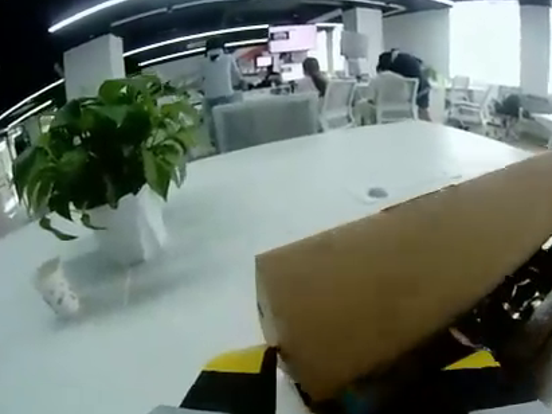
Input: Camera-to-spot at 425,20 range? I need it in feet. Return JSON.
Output: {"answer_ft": 15.2}
Input: Estimate the camera's range to the spot at 368,172. I need it in feet. Return JSON.
Output: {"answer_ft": 2.2}
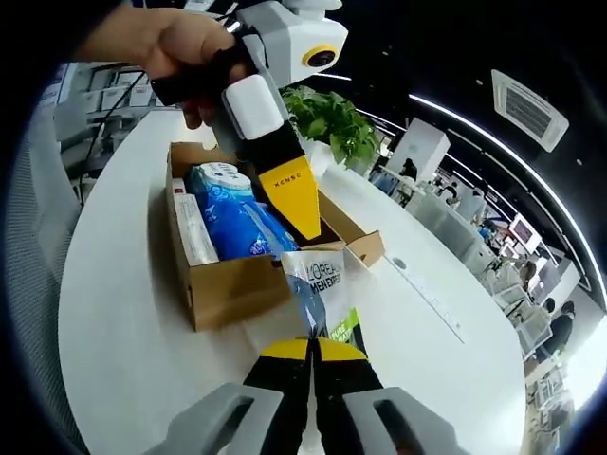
Input: Camera-to-box @ 237,288 range? I need it in feet. Return JSON.
Output: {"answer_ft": 0.5}
Input: Estimate the camera's range to the wipe packs @ 237,222. I need it in feet. Return JSON.
Output: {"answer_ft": 0.7}
